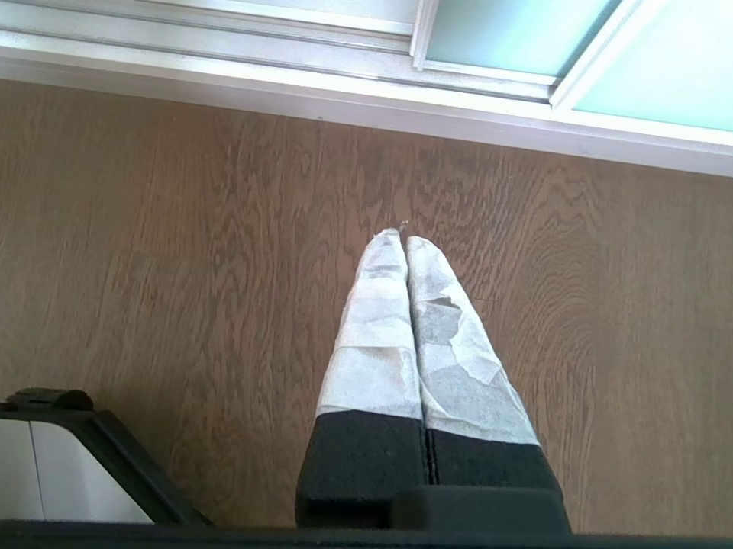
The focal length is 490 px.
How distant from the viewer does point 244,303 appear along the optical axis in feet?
2.119

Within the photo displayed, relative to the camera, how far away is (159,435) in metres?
0.611

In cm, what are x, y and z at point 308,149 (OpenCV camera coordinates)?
(-8.2, -17.6, 68.6)

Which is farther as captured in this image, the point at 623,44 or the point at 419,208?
the point at 419,208

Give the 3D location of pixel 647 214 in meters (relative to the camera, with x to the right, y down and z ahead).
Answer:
(0.396, -0.085, 0.699)

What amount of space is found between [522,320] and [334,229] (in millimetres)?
283

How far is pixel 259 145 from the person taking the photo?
684 mm

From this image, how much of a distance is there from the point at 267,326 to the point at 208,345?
8.0 centimetres

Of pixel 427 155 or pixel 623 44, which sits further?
pixel 427 155

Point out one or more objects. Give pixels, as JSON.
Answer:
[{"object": "glass door", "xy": [705, 69]}]

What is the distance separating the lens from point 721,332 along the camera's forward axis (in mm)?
686

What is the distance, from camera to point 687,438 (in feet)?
2.175

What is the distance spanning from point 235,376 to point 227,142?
0.320 metres

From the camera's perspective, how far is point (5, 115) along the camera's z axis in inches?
26.46

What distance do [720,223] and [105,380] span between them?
0.868 meters

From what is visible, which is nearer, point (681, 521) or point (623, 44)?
point (623, 44)

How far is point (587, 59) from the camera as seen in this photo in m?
0.534

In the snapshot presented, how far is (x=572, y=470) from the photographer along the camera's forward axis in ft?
2.111
